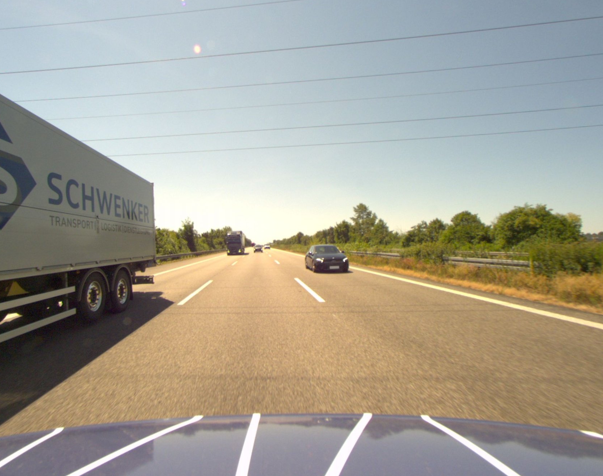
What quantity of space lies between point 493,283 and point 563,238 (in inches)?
1247

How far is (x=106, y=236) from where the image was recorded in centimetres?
651

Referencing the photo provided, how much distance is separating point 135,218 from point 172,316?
2.87 metres

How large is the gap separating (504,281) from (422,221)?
5885 cm

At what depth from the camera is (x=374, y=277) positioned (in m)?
15.4

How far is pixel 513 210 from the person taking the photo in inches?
1680

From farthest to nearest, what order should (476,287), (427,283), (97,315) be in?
(427,283), (476,287), (97,315)

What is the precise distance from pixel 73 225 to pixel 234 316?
3898mm

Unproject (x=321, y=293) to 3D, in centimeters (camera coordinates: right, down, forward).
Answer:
(56, 183, 1088)

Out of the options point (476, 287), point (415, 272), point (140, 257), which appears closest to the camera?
point (140, 257)

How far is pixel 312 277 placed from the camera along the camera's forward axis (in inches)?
608

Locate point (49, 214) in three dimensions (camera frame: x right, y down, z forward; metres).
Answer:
(-3.92, -0.37, 4.59)

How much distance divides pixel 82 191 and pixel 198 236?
62.6 m

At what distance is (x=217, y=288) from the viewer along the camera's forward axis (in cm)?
1218

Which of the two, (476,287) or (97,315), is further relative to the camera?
(476,287)

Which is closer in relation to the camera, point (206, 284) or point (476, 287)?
point (476, 287)

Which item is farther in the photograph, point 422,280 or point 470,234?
point 470,234

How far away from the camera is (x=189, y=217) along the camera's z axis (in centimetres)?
6194

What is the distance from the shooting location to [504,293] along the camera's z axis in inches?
399

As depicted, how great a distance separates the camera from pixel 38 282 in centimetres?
437

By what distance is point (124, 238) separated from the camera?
7.45 m

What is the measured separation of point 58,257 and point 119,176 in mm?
3130

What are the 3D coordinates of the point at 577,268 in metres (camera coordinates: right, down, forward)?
(6.72, 0.78, 9.22)
